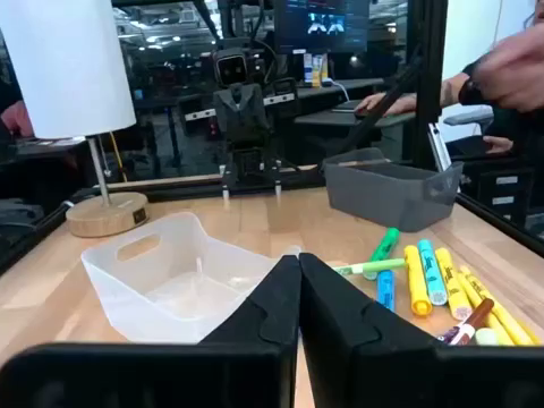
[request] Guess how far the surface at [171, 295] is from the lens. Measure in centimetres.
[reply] approx. 42.5 cm
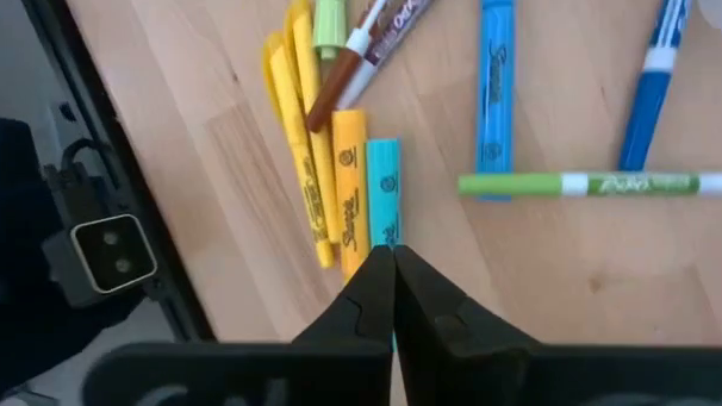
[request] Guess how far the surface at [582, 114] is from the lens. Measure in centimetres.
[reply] approx. 19.2 cm
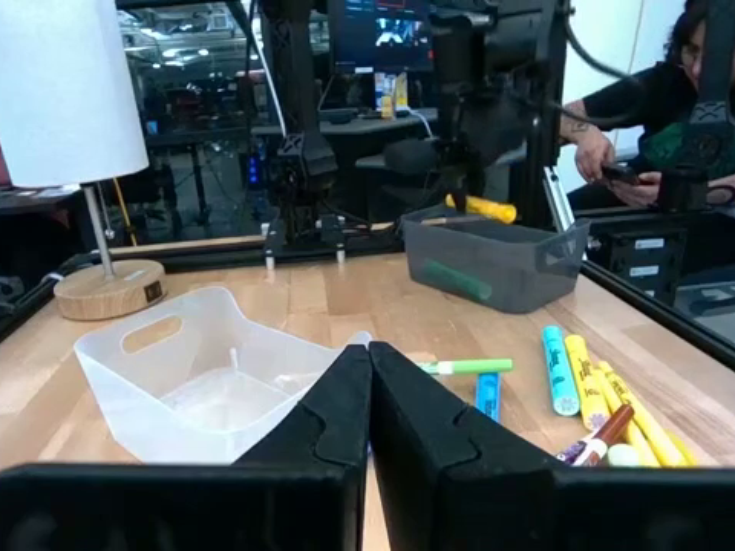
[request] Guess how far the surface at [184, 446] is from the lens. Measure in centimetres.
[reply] approx. 29.8 cm
